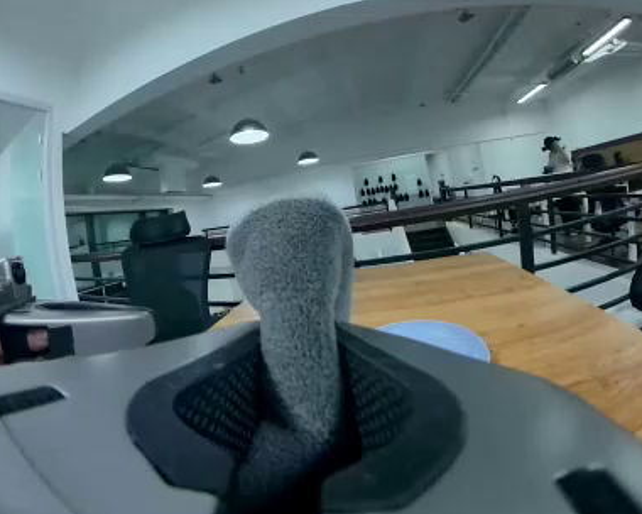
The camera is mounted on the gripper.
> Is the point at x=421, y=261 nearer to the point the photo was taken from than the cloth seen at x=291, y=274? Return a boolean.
False
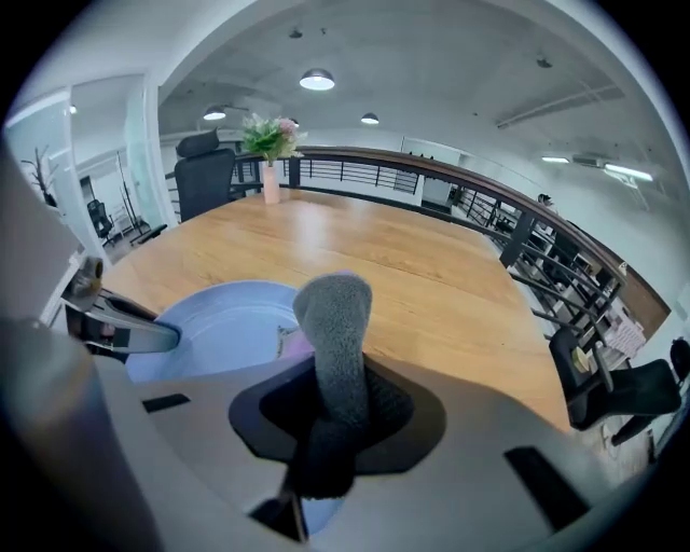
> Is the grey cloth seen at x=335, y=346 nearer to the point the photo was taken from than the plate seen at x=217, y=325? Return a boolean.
True
